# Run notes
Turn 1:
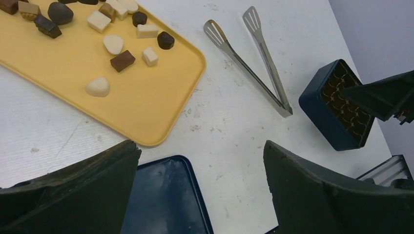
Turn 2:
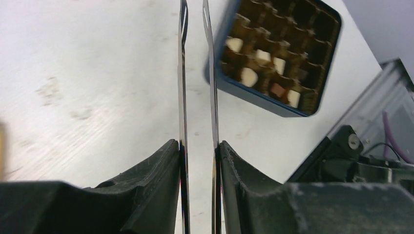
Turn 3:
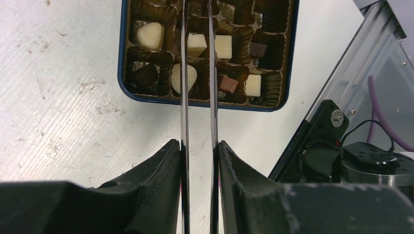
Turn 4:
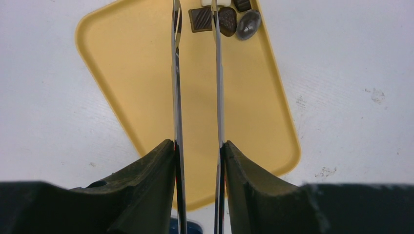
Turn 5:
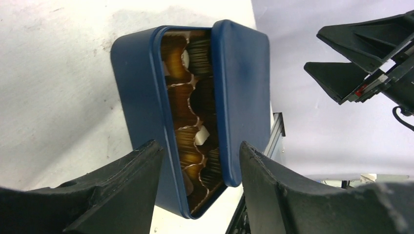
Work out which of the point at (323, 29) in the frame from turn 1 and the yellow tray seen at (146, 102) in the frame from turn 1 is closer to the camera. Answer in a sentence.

The nearer to the camera, of the point at (323, 29) in the frame from turn 1 and the yellow tray seen at (146, 102) in the frame from turn 1, is the yellow tray seen at (146, 102) in the frame from turn 1.

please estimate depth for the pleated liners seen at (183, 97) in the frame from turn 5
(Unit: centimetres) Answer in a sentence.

Looking through the camera, the pleated liners seen at (183, 97) in the frame from turn 5 is about 21.0 cm away.

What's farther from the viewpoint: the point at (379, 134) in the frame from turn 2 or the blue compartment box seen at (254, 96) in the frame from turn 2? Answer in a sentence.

Of the point at (379, 134) in the frame from turn 2 and the blue compartment box seen at (254, 96) in the frame from turn 2, the one with the larger depth is the point at (379, 134) in the frame from turn 2.

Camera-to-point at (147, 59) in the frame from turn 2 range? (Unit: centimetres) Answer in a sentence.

From where the picture was taken, the point at (147, 59) in the frame from turn 2 is about 30.7 cm away.

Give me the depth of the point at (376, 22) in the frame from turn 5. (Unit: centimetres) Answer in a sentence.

The point at (376, 22) in the frame from turn 5 lies at roughly 23.4 cm from the camera.

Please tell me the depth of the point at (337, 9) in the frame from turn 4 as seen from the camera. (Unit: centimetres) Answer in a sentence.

Relative to the camera, the point at (337, 9) in the frame from turn 4 sits at a depth of 27.4 cm.

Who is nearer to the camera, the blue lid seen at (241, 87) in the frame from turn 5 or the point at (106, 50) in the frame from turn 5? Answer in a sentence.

Looking at the blue lid seen at (241, 87) in the frame from turn 5 and the point at (106, 50) in the frame from turn 5, the camera sits closer to the point at (106, 50) in the frame from turn 5.

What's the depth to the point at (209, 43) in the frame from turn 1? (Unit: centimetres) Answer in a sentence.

The z-distance from the camera to the point at (209, 43) in the frame from turn 1 is 45.8 cm.

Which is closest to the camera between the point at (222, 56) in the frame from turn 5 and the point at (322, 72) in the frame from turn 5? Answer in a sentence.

The point at (222, 56) in the frame from turn 5 and the point at (322, 72) in the frame from turn 5 differ in depth, and the closer of them is the point at (222, 56) in the frame from turn 5.

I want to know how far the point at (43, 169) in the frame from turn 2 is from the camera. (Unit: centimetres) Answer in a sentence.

The point at (43, 169) in the frame from turn 2 has a depth from the camera of 26.7 cm.

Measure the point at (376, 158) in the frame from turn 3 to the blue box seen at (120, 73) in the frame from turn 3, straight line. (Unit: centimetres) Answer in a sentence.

The straight-line distance between the point at (376, 158) in the frame from turn 3 and the blue box seen at (120, 73) in the frame from turn 3 is 26.9 cm.

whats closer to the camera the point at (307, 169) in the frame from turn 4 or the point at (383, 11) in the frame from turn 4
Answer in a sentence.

Of the point at (307, 169) in the frame from turn 4 and the point at (383, 11) in the frame from turn 4, the camera is closer to the point at (383, 11) in the frame from turn 4.

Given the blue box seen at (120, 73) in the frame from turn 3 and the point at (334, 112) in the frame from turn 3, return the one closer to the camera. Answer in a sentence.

From the camera's viewpoint, the closer of the blue box seen at (120, 73) in the frame from turn 3 and the point at (334, 112) in the frame from turn 3 is the blue box seen at (120, 73) in the frame from turn 3.

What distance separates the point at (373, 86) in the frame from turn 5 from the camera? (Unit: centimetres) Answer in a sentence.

The distance between the lens and the point at (373, 86) in the frame from turn 5 is 25.5 cm.

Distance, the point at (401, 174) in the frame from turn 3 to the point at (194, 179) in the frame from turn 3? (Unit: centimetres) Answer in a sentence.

Between the point at (401, 174) in the frame from turn 3 and the point at (194, 179) in the frame from turn 3, the distance is 21.7 cm.

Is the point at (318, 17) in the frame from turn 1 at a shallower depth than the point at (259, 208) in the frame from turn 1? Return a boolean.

False

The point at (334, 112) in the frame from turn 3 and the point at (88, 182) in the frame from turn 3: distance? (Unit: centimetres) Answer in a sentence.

distance from the point at (334, 112) in the frame from turn 3 to the point at (88, 182) in the frame from turn 3 is roughly 36.8 cm

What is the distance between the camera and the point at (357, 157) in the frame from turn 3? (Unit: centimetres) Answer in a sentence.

The camera depth at the point at (357, 157) in the frame from turn 3 is 22.9 cm.

